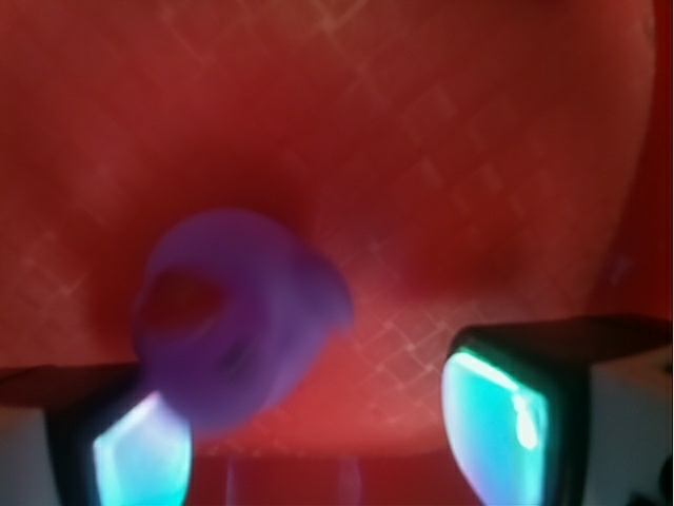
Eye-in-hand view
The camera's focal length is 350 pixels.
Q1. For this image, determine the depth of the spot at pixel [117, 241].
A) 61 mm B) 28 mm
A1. A

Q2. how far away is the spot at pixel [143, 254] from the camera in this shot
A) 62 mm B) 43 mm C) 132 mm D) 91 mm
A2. A

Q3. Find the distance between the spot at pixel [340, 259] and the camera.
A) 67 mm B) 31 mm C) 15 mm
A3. A

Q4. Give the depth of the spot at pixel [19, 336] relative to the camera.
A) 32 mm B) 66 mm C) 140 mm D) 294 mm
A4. B

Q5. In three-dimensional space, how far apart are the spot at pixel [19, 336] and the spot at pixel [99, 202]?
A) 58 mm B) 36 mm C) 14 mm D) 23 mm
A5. B

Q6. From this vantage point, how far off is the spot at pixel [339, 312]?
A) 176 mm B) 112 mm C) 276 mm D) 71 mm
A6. D

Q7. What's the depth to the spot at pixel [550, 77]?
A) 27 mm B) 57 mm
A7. B

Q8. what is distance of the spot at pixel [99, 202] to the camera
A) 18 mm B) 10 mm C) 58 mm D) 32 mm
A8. C

